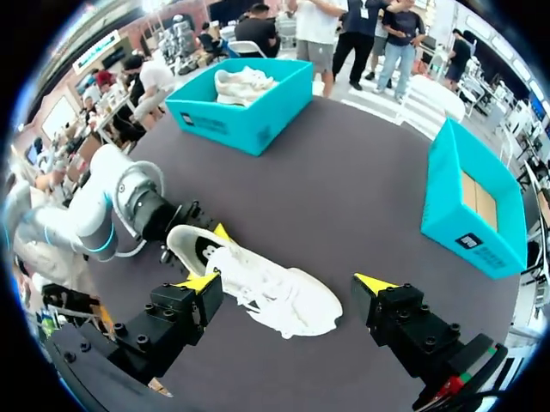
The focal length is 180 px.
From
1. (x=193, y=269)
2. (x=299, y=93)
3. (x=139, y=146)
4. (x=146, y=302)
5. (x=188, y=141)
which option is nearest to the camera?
(x=193, y=269)

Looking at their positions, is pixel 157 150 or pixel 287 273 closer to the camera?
pixel 287 273

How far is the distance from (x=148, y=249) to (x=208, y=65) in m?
4.405

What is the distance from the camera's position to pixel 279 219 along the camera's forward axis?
0.350 m

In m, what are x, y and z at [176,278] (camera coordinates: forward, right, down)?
(0.311, -0.234, 0.143)

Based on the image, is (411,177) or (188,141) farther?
(188,141)

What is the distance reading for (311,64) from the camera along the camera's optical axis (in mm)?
388

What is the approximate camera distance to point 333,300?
23.8cm

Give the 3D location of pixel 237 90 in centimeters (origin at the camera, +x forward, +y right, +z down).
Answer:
(45.8, -15.5, -37.6)

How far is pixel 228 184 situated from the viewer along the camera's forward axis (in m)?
0.393

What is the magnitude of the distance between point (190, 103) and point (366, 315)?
1.683 feet

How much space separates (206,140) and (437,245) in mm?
665

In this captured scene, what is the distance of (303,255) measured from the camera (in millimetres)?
318

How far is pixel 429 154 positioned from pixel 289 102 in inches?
16.61

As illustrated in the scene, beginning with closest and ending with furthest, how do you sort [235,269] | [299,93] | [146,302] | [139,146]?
1. [235,269]
2. [146,302]
3. [299,93]
4. [139,146]

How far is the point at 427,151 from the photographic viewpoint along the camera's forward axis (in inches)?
15.74

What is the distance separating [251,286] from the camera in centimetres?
22.1

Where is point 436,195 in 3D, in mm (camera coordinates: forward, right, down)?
(284, 314, -33)

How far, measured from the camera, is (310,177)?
384 mm

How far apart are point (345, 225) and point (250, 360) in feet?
1.039

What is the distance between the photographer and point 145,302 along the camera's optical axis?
0.288 m

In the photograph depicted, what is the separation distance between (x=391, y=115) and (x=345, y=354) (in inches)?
86.43
